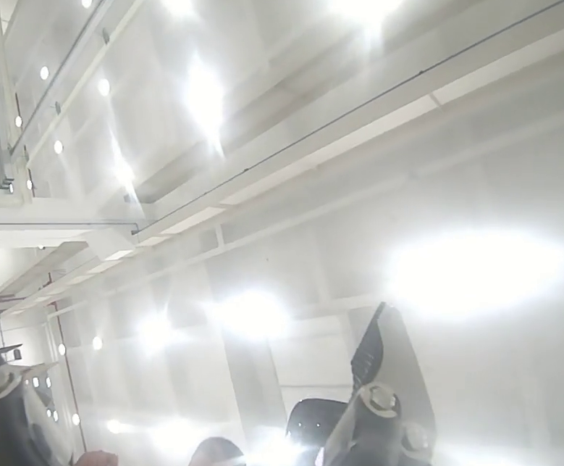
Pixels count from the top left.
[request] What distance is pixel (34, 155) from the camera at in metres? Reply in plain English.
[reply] 5.71 m, roughly.
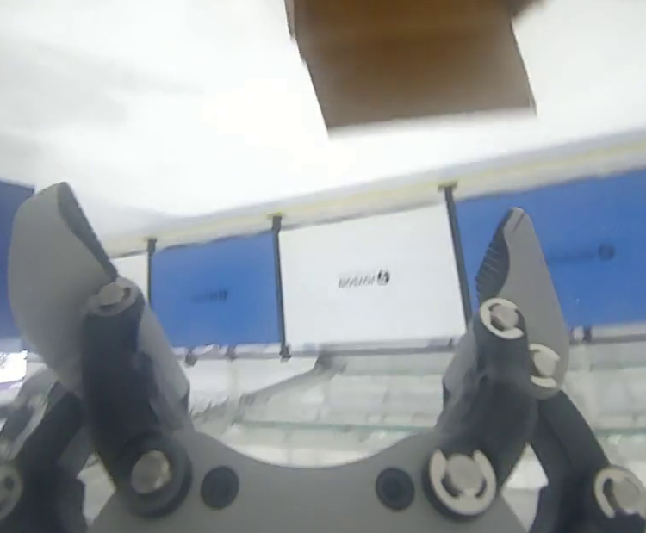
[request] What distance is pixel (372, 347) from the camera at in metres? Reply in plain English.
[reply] 3.38 m, roughly.
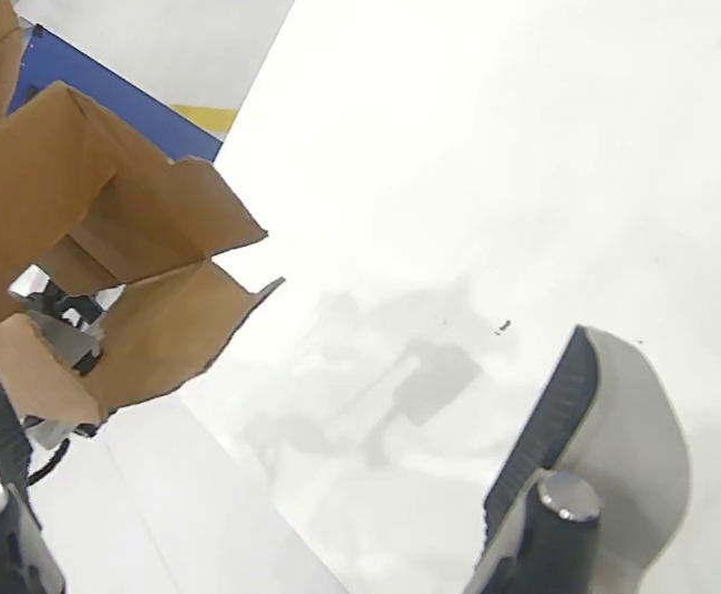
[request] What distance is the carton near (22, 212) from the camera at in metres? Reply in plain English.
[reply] 0.15 m, roughly.
